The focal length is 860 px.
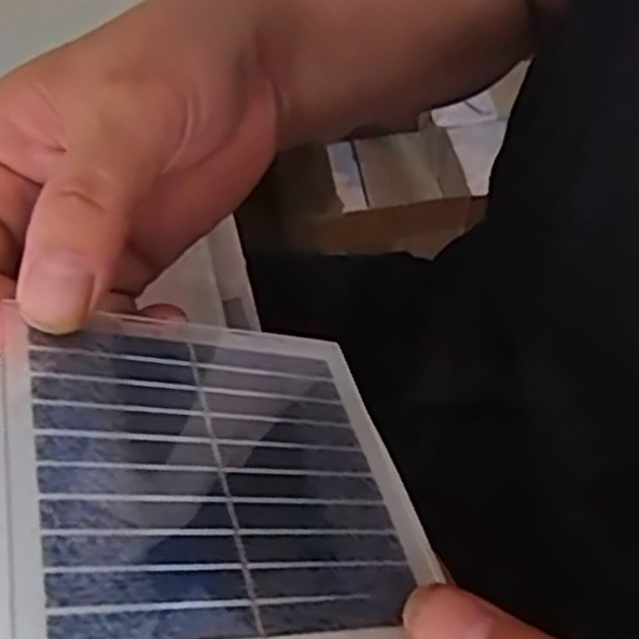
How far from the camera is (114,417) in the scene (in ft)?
0.608

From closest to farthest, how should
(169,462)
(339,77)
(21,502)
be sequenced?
(21,502) < (169,462) < (339,77)

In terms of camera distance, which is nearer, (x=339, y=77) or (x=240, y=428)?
(x=240, y=428)

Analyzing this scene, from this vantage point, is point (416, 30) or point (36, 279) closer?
point (36, 279)

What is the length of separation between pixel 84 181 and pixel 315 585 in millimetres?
102

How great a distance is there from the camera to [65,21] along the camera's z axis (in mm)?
460

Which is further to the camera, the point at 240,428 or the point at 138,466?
the point at 240,428

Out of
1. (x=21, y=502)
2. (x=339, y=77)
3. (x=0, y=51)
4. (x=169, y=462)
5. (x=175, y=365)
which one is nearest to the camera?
(x=21, y=502)

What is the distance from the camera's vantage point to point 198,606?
0.161 m

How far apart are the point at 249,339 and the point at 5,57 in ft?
1.038

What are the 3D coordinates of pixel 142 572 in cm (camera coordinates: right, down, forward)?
(-3.3, 4.7, 16.1)

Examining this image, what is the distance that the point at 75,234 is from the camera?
7.56 inches

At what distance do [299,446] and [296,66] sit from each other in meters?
0.130

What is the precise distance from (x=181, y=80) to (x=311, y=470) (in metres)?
0.101

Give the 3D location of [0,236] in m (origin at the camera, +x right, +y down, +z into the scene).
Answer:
(-0.080, -0.021, 0.213)

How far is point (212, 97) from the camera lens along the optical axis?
221 mm

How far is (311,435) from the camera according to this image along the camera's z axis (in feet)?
0.683

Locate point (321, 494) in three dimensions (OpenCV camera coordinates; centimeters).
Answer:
(0.0, 3.9, 19.5)

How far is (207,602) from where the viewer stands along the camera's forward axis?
0.531ft

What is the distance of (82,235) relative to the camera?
19.2cm

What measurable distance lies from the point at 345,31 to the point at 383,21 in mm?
21

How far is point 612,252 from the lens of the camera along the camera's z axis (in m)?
0.222

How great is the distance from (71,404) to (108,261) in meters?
0.035
